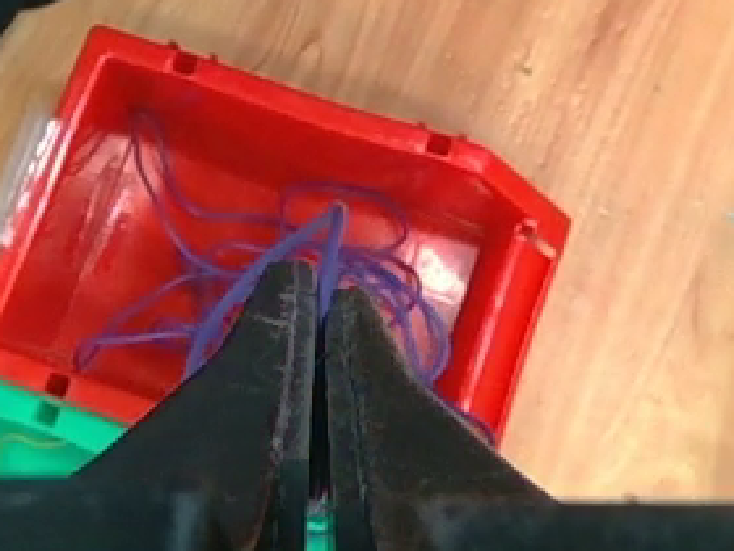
Query: The spot at pixel x=142, y=127 is how far from the camera (inches)?
Result: About 17.0 inches.
Query: Estimate the camera's range to the spot at pixel x=583, y=200. I need it in inches.
Result: About 17.8 inches.
Query: Give me the direct distance from the spot at pixel x=685, y=318 to the spot at pixel x=546, y=368. I need it in inches.
Result: About 2.3 inches.
